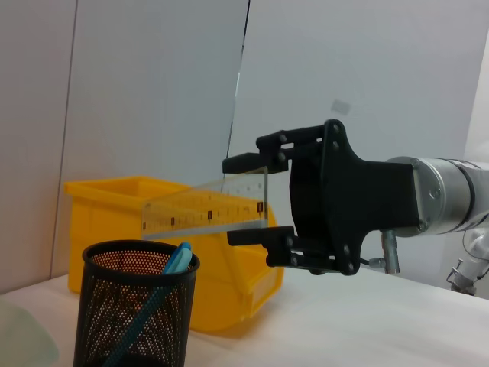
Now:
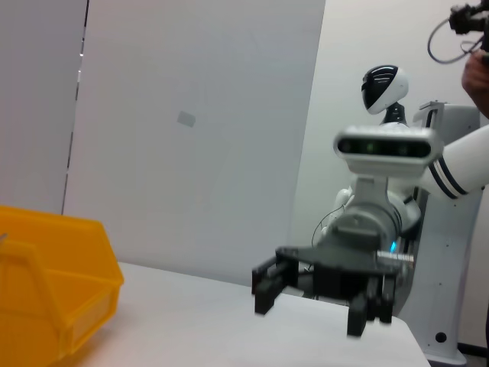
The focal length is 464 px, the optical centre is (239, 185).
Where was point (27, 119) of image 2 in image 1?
[198, 111]
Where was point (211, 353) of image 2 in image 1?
[373, 335]
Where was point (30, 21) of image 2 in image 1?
[203, 21]
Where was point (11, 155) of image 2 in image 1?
[185, 143]
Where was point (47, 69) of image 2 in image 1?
[215, 64]
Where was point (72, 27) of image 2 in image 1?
[236, 25]
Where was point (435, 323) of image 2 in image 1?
out of view
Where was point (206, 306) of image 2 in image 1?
[362, 292]
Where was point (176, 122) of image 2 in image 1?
[329, 111]
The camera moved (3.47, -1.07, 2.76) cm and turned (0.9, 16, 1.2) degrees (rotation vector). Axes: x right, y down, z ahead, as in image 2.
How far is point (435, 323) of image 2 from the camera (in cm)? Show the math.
Match in image 1: out of view, so can't triangulate
Depth ~ 196.5 cm
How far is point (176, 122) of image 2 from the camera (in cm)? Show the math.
Match in image 1: (329, 111)
Lens distortion: small
Corrected for the turn = (329, 111) rotated by (-0.9, -16, -1.2) degrees = (197, 119)
Shift in x = 197 - 176 = 21 px
Pixels from centre = 197 - 239 = -42 px
Depth = (focal length * move right - pixels from centre * move ahead) / shift = (464 * 3.47 - (-42) * 2.76) / 21 = (1610.08 - (-115.92)) / 21 = 1726 / 21 = 82.2 cm
